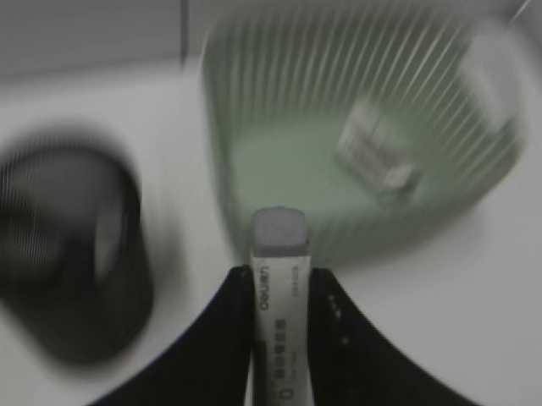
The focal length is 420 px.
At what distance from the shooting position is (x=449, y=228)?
42.0 cm

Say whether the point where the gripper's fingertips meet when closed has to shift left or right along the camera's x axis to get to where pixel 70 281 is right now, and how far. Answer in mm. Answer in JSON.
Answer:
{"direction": "left", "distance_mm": 119}

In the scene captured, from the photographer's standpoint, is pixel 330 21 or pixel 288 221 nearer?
pixel 288 221

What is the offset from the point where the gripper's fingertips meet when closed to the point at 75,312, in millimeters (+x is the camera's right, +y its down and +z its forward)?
(-120, 40, 133)

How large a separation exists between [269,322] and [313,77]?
362 millimetres

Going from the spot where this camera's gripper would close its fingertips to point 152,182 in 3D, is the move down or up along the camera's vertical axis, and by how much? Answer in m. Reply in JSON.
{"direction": "up", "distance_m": 0.041}

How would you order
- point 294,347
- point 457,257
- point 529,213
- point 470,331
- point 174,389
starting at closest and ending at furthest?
point 174,389 < point 294,347 < point 470,331 < point 457,257 < point 529,213

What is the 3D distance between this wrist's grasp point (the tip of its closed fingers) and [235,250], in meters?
0.250

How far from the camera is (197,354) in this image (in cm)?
7.6

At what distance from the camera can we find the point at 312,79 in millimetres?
435

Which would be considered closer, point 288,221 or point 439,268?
point 288,221

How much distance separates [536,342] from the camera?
1.176 feet

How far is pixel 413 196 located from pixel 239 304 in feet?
1.207

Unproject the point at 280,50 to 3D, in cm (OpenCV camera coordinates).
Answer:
(0.9, -12.9, 39.1)

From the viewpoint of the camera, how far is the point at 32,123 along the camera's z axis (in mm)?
425

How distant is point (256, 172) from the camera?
424 millimetres

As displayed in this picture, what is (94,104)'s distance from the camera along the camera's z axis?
450 mm

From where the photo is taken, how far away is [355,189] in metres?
0.428

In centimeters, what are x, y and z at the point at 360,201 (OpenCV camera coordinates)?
(9.1, 1.4, 42.3)

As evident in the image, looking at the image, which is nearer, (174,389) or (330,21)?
(174,389)

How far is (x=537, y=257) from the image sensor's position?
0.414 metres

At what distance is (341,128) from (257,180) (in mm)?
131

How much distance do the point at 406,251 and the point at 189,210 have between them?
209 mm

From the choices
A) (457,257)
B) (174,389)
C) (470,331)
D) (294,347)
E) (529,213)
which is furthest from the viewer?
(529,213)

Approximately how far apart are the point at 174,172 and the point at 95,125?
0.330 feet

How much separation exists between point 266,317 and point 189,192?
0.309 metres

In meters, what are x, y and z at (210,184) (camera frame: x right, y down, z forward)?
(-0.060, -0.003, 0.414)
